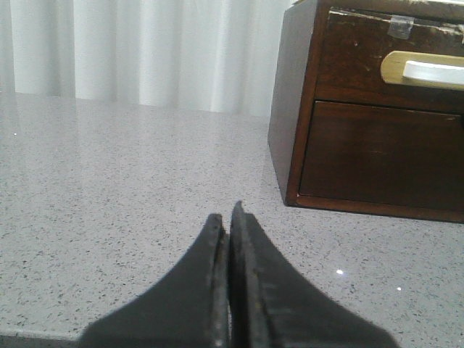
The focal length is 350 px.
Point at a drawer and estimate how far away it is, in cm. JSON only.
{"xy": [371, 154], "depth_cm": 35.6}
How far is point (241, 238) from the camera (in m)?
0.103
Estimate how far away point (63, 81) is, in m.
0.748
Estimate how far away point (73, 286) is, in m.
0.237
